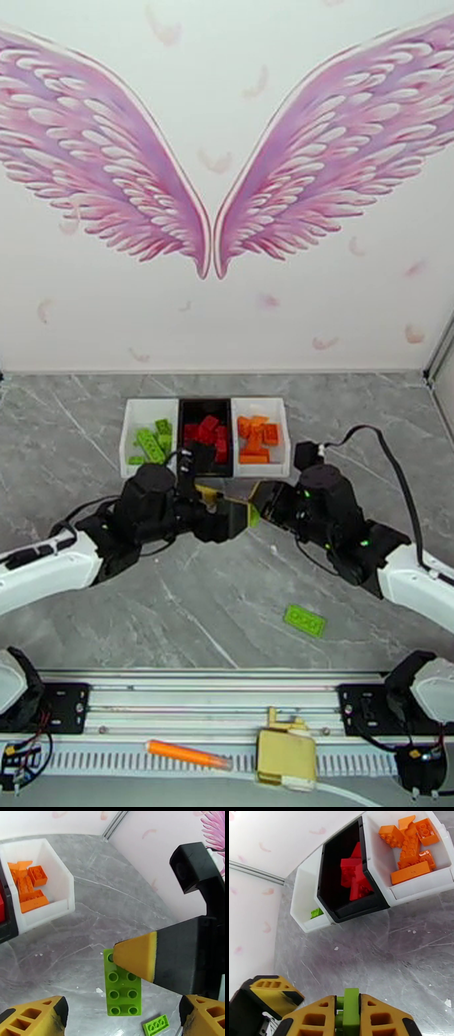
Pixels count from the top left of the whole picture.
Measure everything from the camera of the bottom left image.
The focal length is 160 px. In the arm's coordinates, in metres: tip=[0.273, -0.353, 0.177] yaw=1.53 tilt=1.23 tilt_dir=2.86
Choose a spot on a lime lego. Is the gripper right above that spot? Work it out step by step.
Lime lego: at (123, 989)
Where the gripper would land: (64, 1015)
Gap right in the image ~ 0.013 m
Gap up in the image ~ 0.020 m
Image right, in the arm's axes = (cos(yaw), sin(yaw)) = (cos(1.53), sin(1.53)) = (0.041, 0.999)
Image up, in the arm's axes = (-sin(yaw), cos(yaw)) = (-0.999, 0.041)
Move = gap right * image right + gap up * image up = 0.013 * (0.041, 0.999) + 0.020 * (-0.999, 0.041) = (-0.019, 0.014) m
Goal = tip + move = (0.273, -0.353) + (-0.019, 0.014) = (0.254, -0.339) m
Length of the move = sqrt((-0.019)**2 + 0.014**2) = 0.024 m
Lined up (within 0.02 m)? 0.024 >= 0.02, so no
